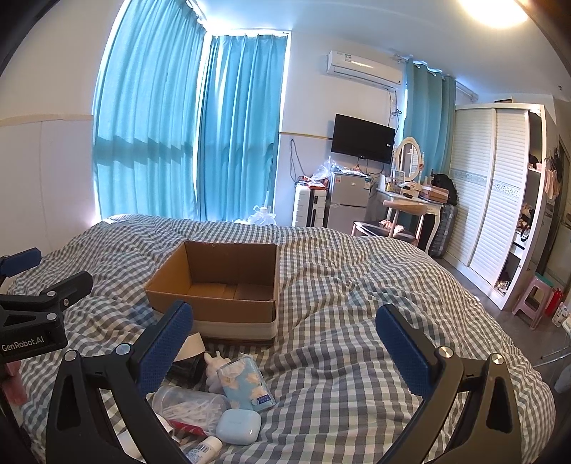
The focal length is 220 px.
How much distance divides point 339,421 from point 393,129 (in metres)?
2.68

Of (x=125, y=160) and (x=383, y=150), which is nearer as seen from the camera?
(x=125, y=160)

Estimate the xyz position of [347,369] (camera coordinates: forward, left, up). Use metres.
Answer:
(0.237, -0.078, -0.164)

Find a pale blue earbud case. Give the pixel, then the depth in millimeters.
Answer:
(237, 427), 167 millimeters

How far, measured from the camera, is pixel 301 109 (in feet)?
6.80

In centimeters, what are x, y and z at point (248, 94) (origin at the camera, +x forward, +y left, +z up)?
(203.8, 40.5, 161.6)

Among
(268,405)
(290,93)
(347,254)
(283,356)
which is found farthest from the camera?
(290,93)

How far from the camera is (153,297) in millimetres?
302

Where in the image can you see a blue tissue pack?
(246, 386)

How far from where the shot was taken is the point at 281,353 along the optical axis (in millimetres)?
312

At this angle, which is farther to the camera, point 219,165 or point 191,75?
point 219,165

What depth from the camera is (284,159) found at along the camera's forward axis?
7.486ft

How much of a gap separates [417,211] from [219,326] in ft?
5.30

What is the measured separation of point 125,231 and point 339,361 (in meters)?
0.69

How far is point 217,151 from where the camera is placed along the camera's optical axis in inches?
88.89

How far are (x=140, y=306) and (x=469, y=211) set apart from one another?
2963 mm

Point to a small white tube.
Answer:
(203,448)

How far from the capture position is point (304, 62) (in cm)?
185.5

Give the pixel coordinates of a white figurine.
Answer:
(214, 368)

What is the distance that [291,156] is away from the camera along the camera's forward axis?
2269 millimetres

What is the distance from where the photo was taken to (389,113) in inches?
80.90
